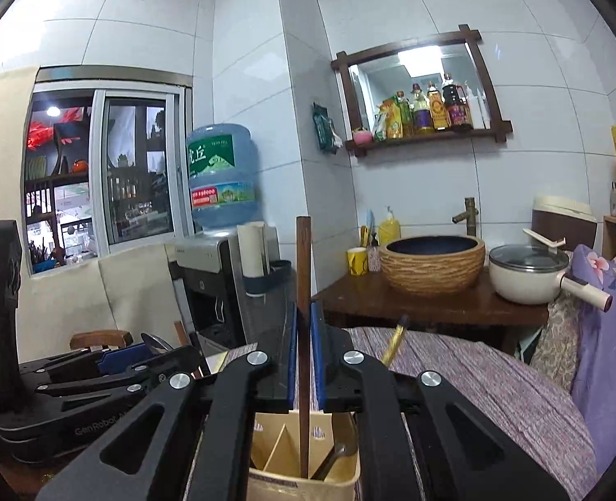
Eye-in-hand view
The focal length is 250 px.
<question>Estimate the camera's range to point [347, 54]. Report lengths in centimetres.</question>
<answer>Roughly 99.2 cm</answer>
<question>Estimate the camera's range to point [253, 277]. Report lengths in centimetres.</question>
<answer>Roughly 78.6 cm</answer>
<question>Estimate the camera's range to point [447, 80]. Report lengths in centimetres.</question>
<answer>Roughly 71.4 cm</answer>
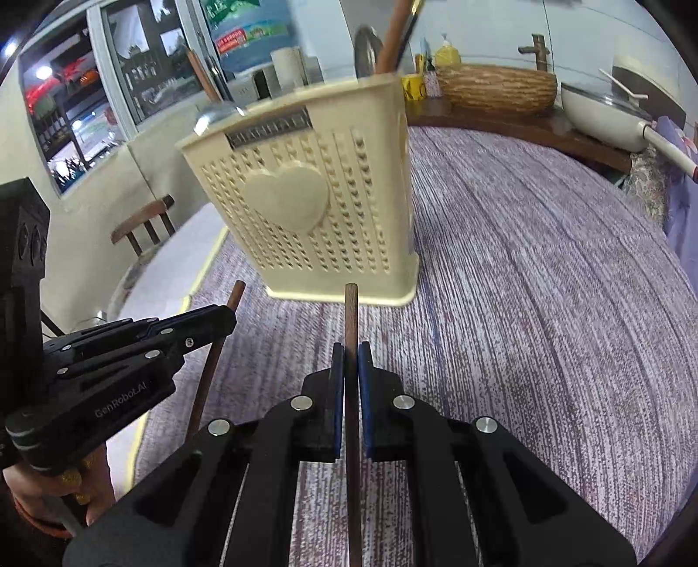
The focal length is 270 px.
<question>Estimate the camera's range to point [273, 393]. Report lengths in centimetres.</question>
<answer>Roughly 17.0 cm</answer>
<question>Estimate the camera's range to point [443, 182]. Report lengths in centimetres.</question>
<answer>Roughly 31.5 cm</answer>
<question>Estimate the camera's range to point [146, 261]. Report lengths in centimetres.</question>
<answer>Roughly 62.1 cm</answer>
